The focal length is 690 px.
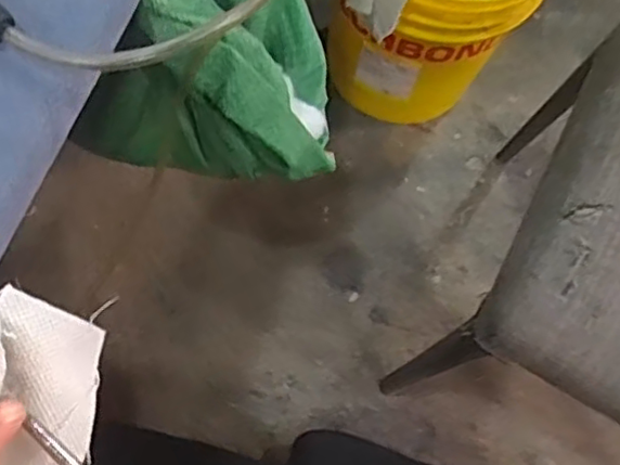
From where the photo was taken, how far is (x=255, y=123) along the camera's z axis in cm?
62.0

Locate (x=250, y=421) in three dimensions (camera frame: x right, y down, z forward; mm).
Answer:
(-92, 281, 1037)

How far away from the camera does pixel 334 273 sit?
46.33 inches

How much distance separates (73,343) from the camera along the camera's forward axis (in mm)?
285

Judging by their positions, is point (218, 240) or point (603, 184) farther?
point (218, 240)

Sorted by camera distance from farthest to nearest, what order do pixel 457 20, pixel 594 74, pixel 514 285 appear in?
1. pixel 457 20
2. pixel 594 74
3. pixel 514 285

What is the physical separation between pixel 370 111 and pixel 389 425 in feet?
1.77

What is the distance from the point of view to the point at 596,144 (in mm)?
729

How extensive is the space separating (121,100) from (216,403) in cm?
57.9

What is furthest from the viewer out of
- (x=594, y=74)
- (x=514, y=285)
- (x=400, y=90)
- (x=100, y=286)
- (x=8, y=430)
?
(x=400, y=90)

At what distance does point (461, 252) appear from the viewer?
3.922ft

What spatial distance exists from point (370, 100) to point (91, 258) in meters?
0.56

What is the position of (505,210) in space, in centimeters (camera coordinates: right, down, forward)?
(33.3, -3.9, 122.5)

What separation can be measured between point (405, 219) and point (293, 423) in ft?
1.30

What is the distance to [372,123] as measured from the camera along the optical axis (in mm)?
1244

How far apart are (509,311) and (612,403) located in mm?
125

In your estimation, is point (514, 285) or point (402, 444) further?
point (402, 444)

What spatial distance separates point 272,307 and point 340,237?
0.17 meters

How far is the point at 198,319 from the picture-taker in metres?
1.10

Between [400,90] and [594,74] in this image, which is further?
[400,90]

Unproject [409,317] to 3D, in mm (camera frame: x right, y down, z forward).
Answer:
(157, 137, 1149)

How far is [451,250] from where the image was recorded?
1.19 metres

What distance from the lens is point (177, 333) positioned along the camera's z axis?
1.08 meters
